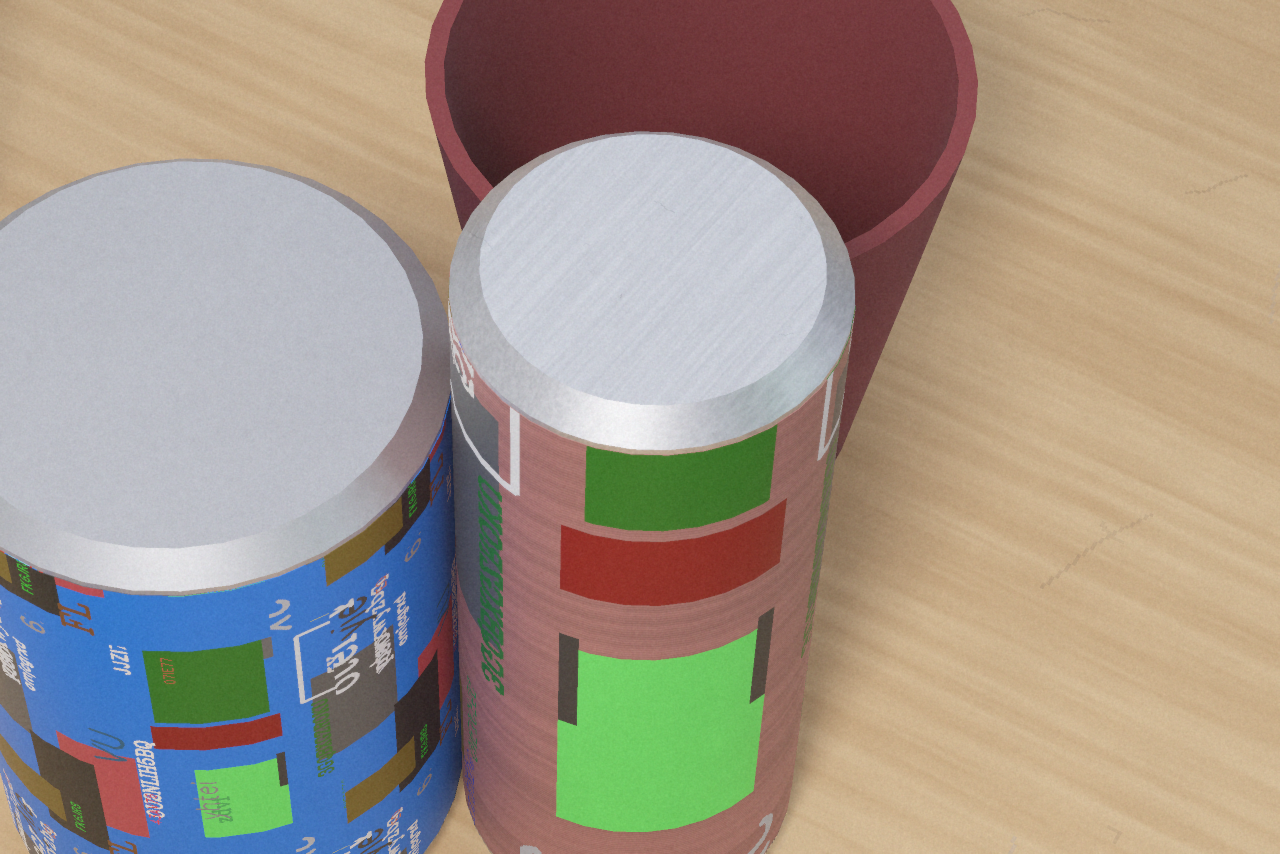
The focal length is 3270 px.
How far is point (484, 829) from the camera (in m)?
0.514
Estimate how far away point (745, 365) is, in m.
0.413
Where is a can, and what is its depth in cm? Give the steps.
Location: (641, 492)
Opposite edges: (454, 492), (830, 492)
Size in the image = 830 − 454 = 376 px
Real size ≈ 5.1 cm
Depth = focal length × real size ÷ size in the image = 3270 × 5.1 ÷ 376 = 44.4 cm
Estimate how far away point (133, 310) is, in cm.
44.6
